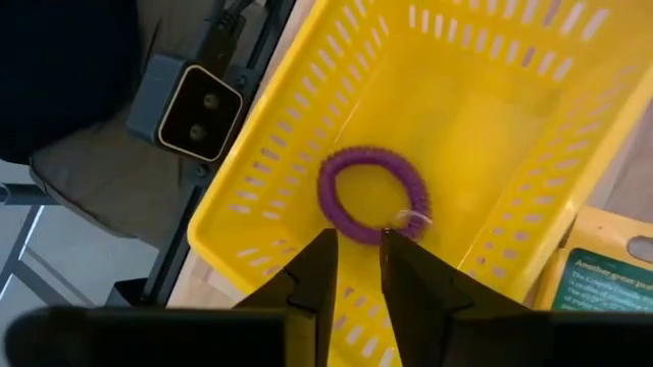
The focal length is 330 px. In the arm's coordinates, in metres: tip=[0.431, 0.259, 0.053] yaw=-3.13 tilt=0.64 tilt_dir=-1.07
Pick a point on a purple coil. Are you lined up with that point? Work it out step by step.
Purple coil: pixel (354, 156)
Going straight down, the gripper lands at: (387, 243)
Error right in the picture: about -0.014 m
Error up in the picture: about 0.043 m
Picture right, in the arm's axes = (cos(yaw), sin(yaw)) = (cos(-3.13), sin(-3.13)) = (-1.000, -0.012)
Picture up, in the arm's axes = (-sin(yaw), cos(yaw)) = (0.012, -1.000)
Move = error right * picture right + error up * picture up = -0.014 * (-1.000, -0.012) + 0.043 * (0.012, -1.000) = (0.015, -0.043) m
New position = tip + move = (0.431, 0.259) + (0.015, -0.043) = (0.446, 0.216) m
Length of the move = sqrt(0.015^2 + (-0.043)^2) = 0.046 m
Lined up (within 0.02 m)? 0.046 >= 0.02, so no
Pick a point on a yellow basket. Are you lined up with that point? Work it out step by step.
Yellow basket: pixel (497, 87)
Going straight down, the gripper lands at: (387, 243)
Error right in the picture: about 0.056 m
Error up in the picture: about 0.072 m
Picture right, in the arm's axes = (cos(yaw), sin(yaw)) = (cos(-3.13), sin(-3.13)) = (-1.000, -0.012)
Picture up, in the arm's axes = (-sin(yaw), cos(yaw)) = (0.012, -1.000)
Move = error right * picture right + error up * picture up = 0.056 * (-1.000, -0.012) + 0.072 * (0.012, -1.000) = (-0.055, -0.073) m
New position = tip + move = (0.431, 0.259) + (-0.055, -0.073) = (0.376, 0.186) m
Length of the move = sqrt((-0.055)^2 + (-0.073)^2) = 0.091 m
Lined up (within 0.02 m)? 0.091 >= 0.02, so no
